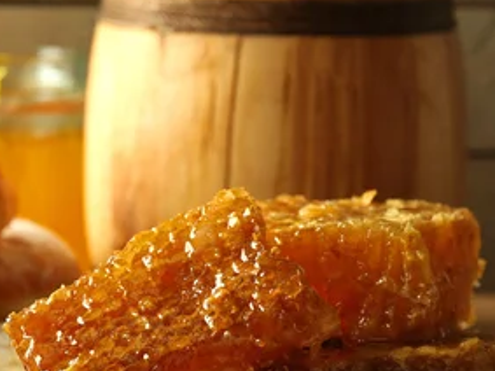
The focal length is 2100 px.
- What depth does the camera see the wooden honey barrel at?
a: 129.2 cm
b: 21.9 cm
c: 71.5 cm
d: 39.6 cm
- c: 71.5 cm
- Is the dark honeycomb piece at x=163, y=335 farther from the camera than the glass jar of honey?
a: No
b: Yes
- a: No
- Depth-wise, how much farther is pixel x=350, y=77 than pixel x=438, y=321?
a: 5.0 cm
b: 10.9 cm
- b: 10.9 cm
